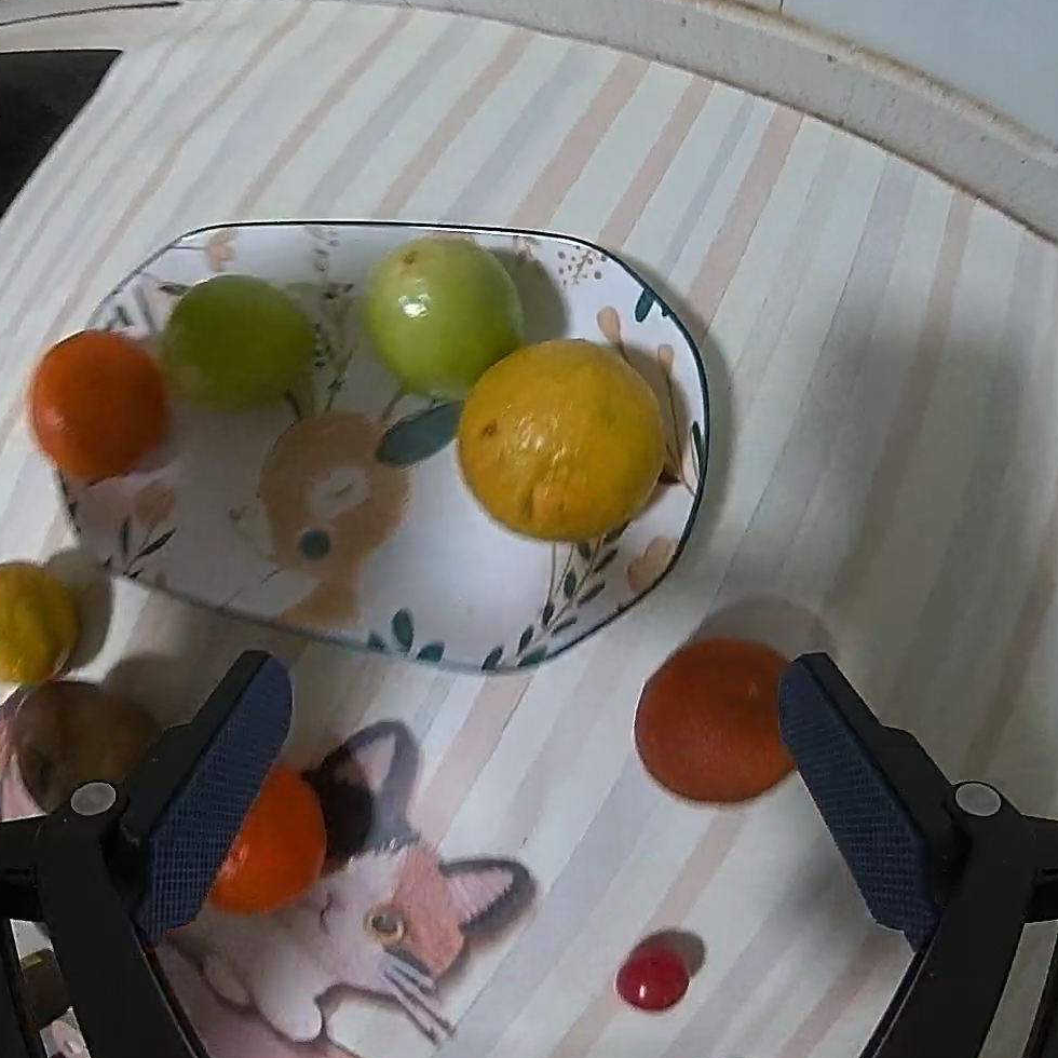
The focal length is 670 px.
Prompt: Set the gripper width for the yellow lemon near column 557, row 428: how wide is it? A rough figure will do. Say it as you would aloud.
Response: six centimetres

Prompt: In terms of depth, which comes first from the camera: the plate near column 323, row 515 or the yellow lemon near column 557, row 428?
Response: the yellow lemon

